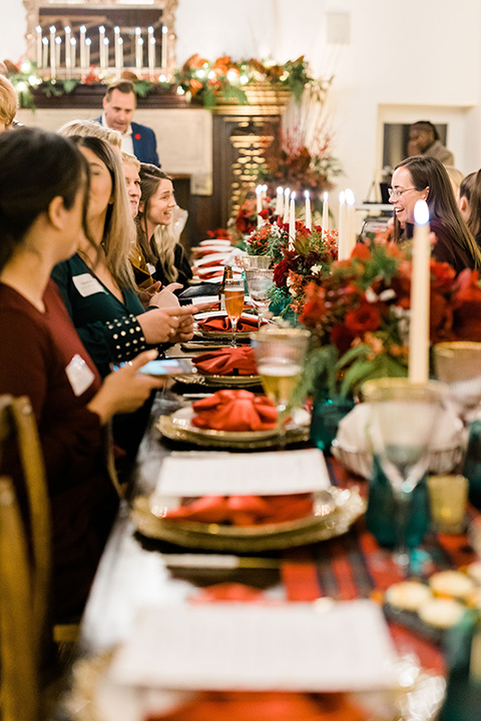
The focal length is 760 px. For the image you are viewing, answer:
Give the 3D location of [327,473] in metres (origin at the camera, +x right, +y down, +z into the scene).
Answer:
(0.13, 0.17, 1.17)

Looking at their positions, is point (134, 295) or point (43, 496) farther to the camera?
point (134, 295)

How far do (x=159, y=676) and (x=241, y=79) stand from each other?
7825mm

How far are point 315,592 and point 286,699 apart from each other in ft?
0.73

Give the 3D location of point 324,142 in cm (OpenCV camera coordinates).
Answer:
(88, -229, 804)

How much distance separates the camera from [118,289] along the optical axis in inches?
93.8

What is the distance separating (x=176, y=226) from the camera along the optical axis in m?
5.43

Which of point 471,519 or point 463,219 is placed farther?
point 463,219

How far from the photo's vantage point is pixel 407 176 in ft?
11.6

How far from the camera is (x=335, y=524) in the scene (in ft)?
3.18

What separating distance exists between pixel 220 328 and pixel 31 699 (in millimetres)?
1764

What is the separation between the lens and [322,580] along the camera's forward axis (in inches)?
33.8

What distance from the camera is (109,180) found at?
2291 mm

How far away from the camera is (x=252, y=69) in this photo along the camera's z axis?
25.6 ft

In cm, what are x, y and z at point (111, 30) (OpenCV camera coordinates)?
(-150, -385, 889)

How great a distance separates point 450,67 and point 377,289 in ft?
24.4

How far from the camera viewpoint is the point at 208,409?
145 cm

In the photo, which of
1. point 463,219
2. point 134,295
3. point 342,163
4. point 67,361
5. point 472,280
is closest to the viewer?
point 472,280

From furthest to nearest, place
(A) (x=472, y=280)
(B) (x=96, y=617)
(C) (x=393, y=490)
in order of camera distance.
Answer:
(A) (x=472, y=280)
(C) (x=393, y=490)
(B) (x=96, y=617)

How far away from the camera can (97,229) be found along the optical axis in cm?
235

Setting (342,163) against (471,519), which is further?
(342,163)

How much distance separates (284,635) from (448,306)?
2.33 feet

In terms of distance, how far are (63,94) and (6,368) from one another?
7404 mm
